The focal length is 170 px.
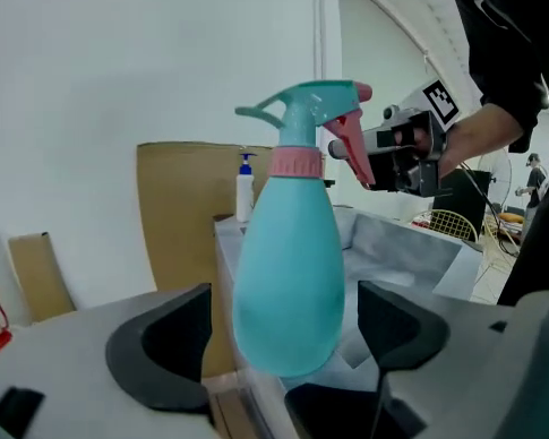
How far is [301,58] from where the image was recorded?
46.3cm

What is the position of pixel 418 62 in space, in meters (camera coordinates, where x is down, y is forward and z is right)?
(-1.629, 0.989, 1.516)

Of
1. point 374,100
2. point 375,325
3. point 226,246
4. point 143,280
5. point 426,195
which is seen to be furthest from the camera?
point 374,100

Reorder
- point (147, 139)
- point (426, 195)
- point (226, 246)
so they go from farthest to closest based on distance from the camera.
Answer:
point (147, 139) → point (226, 246) → point (426, 195)

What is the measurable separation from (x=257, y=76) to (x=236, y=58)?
90 mm

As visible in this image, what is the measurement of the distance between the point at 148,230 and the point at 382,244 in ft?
2.256

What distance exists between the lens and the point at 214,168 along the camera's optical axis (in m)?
0.456

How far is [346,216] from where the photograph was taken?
0.546 metres

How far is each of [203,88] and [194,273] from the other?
0.549 metres

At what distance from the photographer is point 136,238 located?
43.2 cm

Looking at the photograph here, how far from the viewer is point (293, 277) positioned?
8.3 centimetres

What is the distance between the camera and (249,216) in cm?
42.6

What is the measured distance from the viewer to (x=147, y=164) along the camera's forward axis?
1.260 feet

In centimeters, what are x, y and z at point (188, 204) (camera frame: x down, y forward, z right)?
(-3.9, 45.2, -24.0)

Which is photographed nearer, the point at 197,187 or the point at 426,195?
the point at 426,195

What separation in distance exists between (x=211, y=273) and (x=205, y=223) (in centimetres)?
16.5

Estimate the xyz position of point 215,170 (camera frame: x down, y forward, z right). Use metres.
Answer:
(-0.136, 0.458, -0.168)

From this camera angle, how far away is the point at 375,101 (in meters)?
0.895

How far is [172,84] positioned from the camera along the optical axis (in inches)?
13.69

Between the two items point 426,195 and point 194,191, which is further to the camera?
point 194,191

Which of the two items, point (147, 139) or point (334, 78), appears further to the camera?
point (334, 78)

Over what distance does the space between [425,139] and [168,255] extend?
62.2cm

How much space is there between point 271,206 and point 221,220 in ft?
1.229
